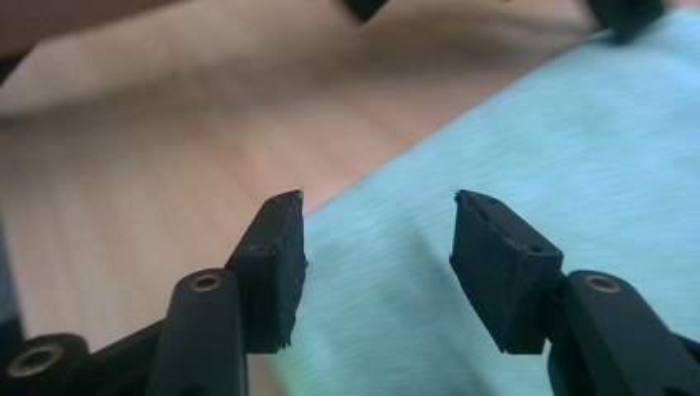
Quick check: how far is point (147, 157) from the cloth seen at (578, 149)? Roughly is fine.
20 centimetres.
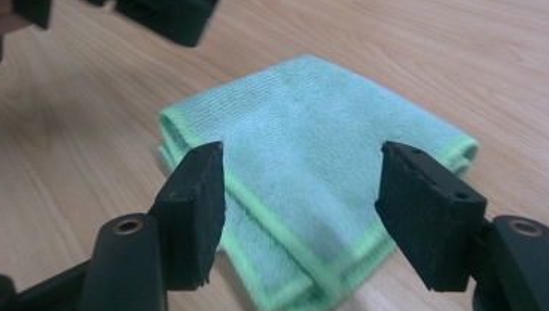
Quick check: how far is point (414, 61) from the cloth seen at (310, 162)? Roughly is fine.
14 centimetres.
